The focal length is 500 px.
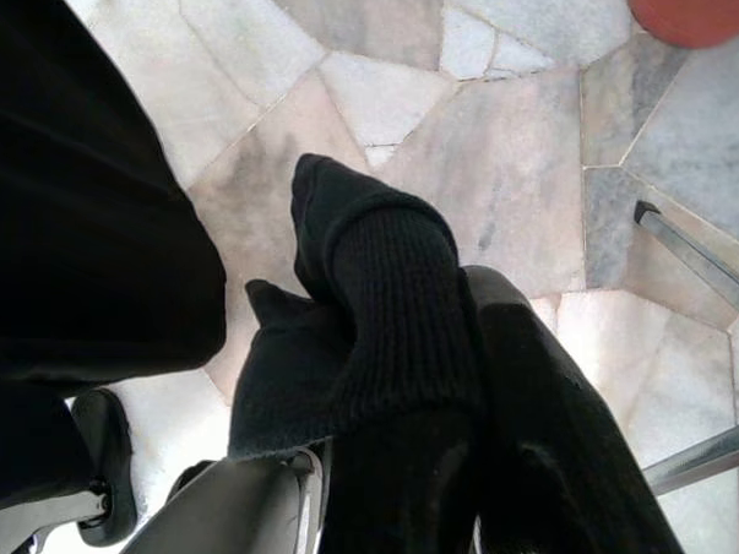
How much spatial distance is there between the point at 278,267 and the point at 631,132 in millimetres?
525

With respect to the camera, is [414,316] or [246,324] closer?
[414,316]

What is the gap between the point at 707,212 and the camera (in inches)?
26.95

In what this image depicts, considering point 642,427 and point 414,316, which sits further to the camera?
point 642,427

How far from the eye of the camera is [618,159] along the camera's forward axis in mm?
687

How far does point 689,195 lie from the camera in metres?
0.686

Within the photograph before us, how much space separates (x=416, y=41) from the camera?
2.289 ft

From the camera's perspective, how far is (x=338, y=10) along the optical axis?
27.61 inches

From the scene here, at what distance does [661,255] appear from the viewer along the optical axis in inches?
26.71

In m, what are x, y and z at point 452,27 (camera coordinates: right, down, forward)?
(0.118, -0.354, 0.699)

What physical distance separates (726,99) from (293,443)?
85.7 centimetres

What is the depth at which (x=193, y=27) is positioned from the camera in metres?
0.700

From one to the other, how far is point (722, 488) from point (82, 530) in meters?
0.838

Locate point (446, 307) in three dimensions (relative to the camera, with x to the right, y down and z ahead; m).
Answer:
(0.010, 0.004, 0.064)

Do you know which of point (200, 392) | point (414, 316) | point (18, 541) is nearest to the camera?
point (414, 316)

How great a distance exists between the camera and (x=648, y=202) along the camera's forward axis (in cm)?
68.3

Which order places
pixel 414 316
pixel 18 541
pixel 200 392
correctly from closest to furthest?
pixel 414 316, pixel 18 541, pixel 200 392

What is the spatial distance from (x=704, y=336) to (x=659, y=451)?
0.547 feet

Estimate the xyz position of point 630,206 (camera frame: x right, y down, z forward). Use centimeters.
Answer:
(35.9, -9.7, 68.2)

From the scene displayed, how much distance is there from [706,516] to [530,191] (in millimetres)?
490

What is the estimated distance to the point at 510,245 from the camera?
67.5 centimetres

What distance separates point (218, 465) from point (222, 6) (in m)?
0.669
